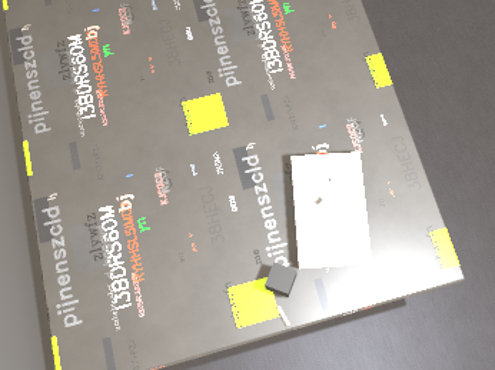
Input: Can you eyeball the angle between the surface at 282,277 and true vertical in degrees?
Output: 90°
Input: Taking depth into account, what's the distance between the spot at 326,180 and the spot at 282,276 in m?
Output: 0.182 metres
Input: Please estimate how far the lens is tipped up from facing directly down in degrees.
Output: 19°
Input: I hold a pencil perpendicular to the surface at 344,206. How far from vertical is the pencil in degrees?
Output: 0°
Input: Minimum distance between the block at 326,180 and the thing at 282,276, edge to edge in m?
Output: 0.011 metres
